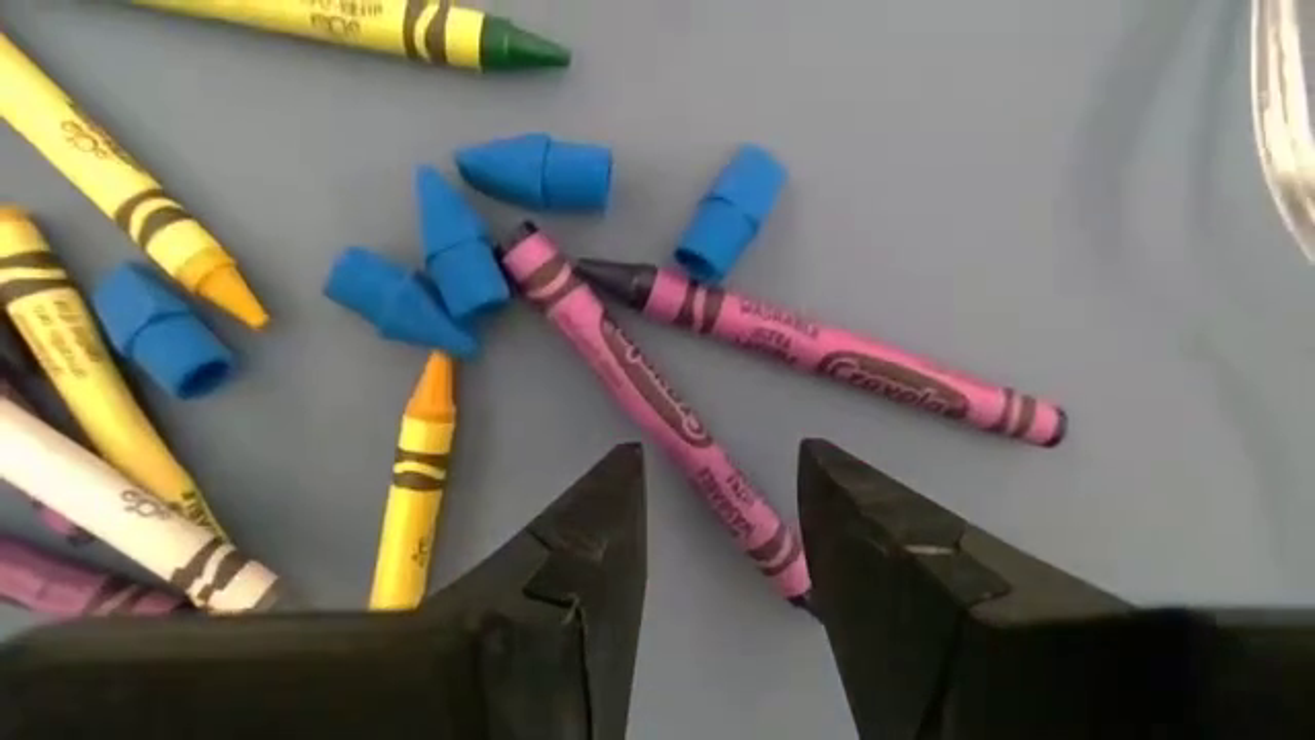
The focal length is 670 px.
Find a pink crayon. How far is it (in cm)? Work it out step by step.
Location: (746, 321)
Edge pixels: (578, 265), (1064, 432)
Apparent span = sqrt((1064 - 578)**2 + (432 - 265)**2) = 514 px
Physical span ~ 9.2 cm
Distance = focal length * physical span / apparent span = 670 * 9.2 / 514 = 12.0 cm
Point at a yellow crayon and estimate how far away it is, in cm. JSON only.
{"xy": [44, 114], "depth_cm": 9.7}
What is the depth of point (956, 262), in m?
0.121
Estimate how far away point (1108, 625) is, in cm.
4.3
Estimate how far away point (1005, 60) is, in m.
0.118
